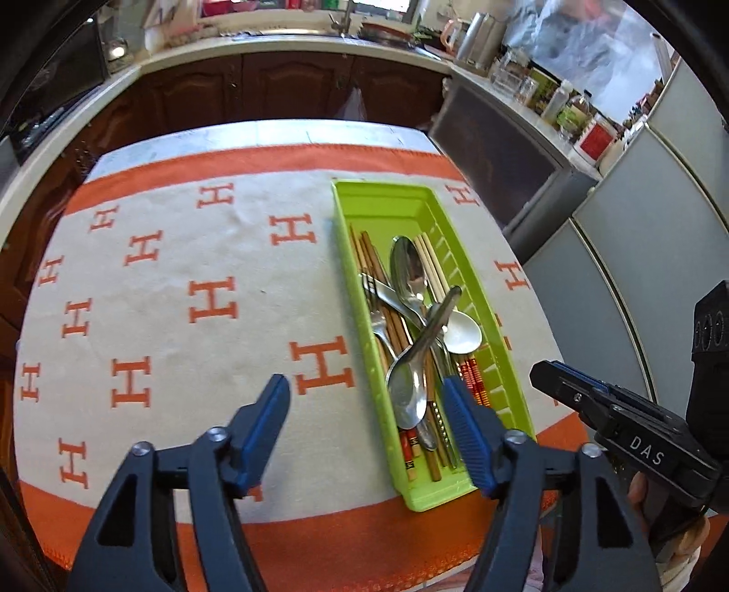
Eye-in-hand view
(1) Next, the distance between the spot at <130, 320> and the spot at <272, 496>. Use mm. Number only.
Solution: 198
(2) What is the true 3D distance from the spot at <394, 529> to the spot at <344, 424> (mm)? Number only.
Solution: 97
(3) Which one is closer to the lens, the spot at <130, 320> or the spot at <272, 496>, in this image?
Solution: spot at <272, 496>
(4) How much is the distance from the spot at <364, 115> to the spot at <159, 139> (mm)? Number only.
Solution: 732
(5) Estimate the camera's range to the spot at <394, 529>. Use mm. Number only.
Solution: 166
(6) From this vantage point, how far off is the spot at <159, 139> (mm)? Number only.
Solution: 335
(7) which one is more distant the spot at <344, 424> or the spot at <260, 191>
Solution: spot at <260, 191>
